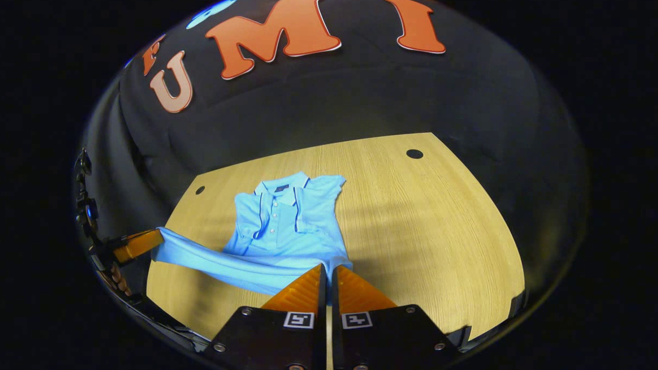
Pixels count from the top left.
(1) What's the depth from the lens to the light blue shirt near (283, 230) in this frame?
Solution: The light blue shirt near (283, 230) sits about 0.342 m away.
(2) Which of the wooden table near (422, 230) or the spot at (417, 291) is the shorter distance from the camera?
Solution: The spot at (417, 291) is closest.
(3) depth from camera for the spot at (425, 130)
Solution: I'd estimate 0.532 m.
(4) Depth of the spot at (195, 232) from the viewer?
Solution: It's about 0.386 m away.
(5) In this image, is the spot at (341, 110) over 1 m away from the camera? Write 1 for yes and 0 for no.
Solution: 0
